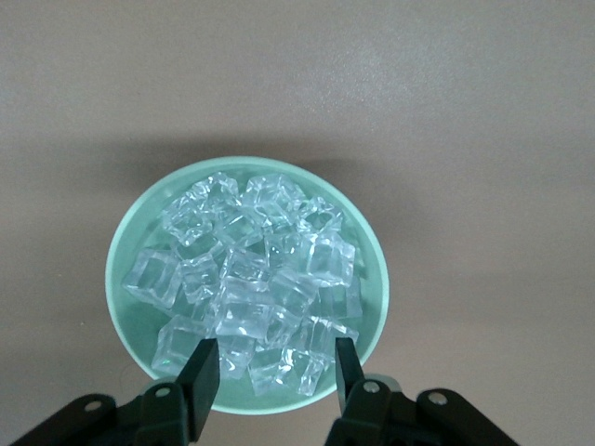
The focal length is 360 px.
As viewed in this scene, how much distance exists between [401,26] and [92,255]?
0.224 meters

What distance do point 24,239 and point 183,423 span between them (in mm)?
195

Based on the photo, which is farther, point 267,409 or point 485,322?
point 485,322

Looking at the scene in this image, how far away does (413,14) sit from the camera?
0.186 m

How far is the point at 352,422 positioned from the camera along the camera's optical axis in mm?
91

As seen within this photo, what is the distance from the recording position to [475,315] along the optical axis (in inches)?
9.09

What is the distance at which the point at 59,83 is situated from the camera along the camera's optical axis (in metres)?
0.197

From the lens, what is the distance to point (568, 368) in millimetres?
240

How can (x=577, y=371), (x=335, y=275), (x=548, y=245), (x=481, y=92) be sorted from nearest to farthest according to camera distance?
(x=335, y=275)
(x=481, y=92)
(x=548, y=245)
(x=577, y=371)

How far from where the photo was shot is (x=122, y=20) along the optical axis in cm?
18.9

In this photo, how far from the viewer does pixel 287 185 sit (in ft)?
0.565

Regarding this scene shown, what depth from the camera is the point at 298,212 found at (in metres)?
0.176

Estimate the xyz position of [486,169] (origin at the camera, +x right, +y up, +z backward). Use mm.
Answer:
(108, 32, -206)

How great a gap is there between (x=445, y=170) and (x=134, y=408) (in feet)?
0.618

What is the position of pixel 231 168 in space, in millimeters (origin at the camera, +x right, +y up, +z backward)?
(-30, 25, -158)

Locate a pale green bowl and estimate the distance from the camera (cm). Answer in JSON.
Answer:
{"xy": [116, 269], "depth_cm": 16.9}

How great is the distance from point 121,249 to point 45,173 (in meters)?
0.090

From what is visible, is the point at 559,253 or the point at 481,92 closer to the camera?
the point at 481,92
